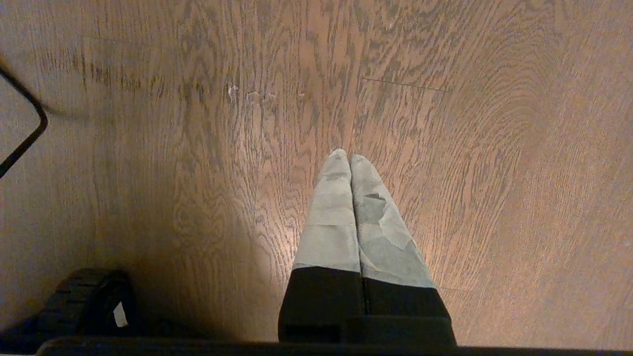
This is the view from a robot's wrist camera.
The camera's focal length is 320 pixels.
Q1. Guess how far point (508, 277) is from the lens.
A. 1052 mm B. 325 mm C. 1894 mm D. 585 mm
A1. D

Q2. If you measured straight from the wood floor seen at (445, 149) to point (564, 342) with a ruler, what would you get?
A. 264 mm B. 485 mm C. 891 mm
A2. B

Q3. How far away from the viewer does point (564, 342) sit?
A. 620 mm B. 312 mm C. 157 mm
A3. A

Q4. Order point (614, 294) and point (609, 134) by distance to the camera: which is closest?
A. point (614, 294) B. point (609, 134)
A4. B

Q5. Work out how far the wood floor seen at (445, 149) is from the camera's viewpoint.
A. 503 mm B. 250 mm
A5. A

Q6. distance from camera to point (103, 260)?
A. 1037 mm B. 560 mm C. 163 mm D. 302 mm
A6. B

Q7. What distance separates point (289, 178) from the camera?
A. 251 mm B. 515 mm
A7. B

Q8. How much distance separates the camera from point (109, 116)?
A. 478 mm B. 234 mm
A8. A

